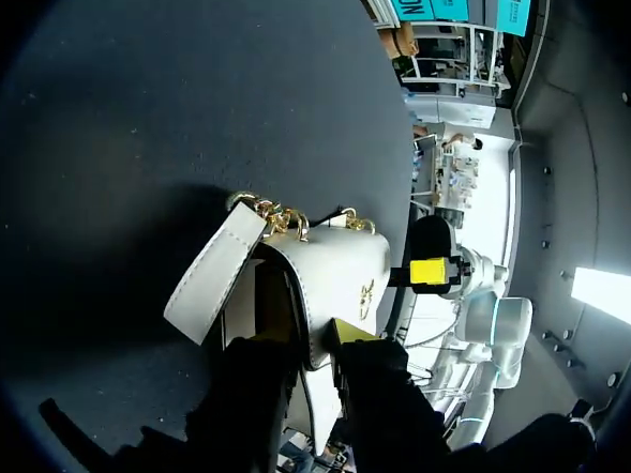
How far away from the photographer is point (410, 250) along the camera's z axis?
1.043 feet

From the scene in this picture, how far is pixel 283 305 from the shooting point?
9.1 cm

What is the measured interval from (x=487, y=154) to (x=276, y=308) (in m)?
5.86

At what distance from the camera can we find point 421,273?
0.20 m

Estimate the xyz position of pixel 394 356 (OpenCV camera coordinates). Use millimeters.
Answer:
(29, 43, 70)

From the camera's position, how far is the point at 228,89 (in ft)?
0.32

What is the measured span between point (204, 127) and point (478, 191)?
18.030 feet

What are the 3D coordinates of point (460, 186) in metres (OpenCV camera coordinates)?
(3.241, -1.124, 4.257)

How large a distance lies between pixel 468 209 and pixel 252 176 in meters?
5.29

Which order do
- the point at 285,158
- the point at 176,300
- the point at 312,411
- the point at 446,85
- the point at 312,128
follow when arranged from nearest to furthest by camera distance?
the point at 176,300, the point at 312,411, the point at 285,158, the point at 312,128, the point at 446,85

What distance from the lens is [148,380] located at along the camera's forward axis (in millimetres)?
73

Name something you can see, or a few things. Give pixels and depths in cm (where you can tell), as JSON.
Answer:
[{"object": "bag", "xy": [326, 259], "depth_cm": 10.9}, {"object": "gold chain", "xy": [284, 215]}]

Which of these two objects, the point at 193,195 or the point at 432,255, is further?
the point at 432,255

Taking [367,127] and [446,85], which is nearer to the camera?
[367,127]

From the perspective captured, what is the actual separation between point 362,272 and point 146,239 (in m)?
0.13

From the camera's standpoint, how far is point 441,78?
2.46m

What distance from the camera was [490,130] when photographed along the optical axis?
3337 millimetres

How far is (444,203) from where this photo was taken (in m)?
4.38
